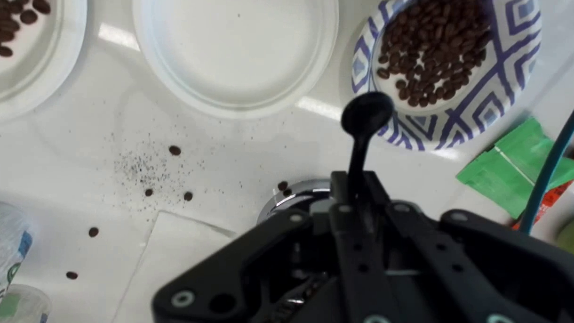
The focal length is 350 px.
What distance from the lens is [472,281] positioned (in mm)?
82

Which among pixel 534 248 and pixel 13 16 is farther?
pixel 13 16

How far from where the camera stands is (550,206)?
0.403m

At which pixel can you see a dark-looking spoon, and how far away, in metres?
[367, 114], 0.141 metres

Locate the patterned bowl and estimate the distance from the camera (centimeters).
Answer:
(433,46), 29.0 centimeters

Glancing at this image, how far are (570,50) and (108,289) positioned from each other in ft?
1.709

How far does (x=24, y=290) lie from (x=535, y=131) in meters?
0.543

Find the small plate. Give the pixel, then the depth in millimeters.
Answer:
(240, 46), 275 millimeters

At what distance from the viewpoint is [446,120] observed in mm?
312

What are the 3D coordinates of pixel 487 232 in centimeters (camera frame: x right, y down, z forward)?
(6.4, 2.3, 11.1)

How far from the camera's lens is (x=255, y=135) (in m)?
0.317

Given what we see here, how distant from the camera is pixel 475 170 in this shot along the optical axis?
36.1 cm

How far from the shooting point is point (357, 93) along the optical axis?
0.274 m

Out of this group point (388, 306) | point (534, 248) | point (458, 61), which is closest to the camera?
point (388, 306)

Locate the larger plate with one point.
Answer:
(4, 22)

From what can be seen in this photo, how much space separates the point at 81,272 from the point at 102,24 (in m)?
0.259

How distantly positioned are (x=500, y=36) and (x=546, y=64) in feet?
0.227

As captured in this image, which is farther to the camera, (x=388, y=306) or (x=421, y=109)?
(x=421, y=109)

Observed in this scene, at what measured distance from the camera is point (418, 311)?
82 millimetres

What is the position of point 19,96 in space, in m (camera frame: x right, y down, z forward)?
(-0.199, -0.048, 0.258)

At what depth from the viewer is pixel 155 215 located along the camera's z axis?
34.6 cm
